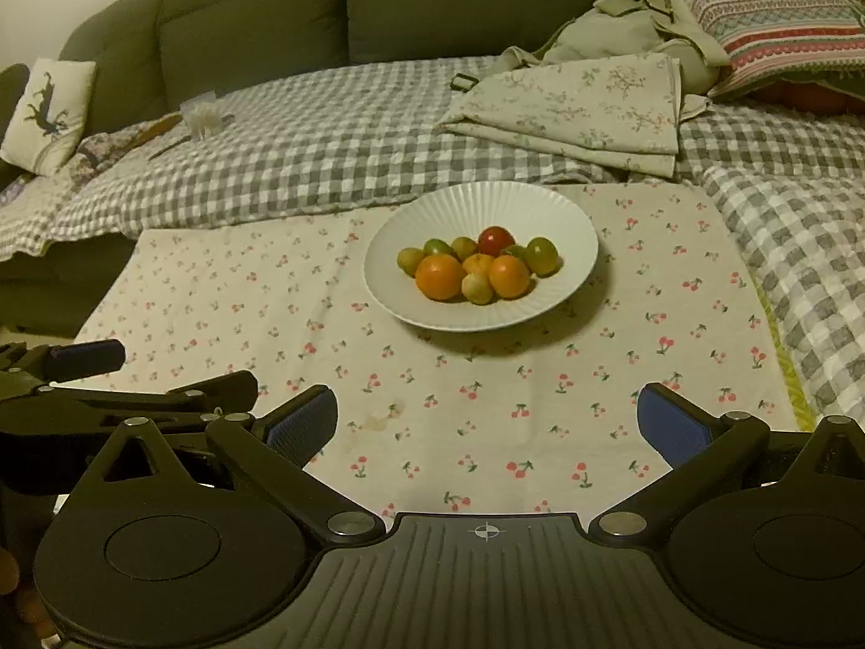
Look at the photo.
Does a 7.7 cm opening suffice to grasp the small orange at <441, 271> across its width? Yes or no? Yes
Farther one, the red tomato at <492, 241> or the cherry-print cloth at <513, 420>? The red tomato
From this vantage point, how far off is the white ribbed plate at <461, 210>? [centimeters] 47.9 cm
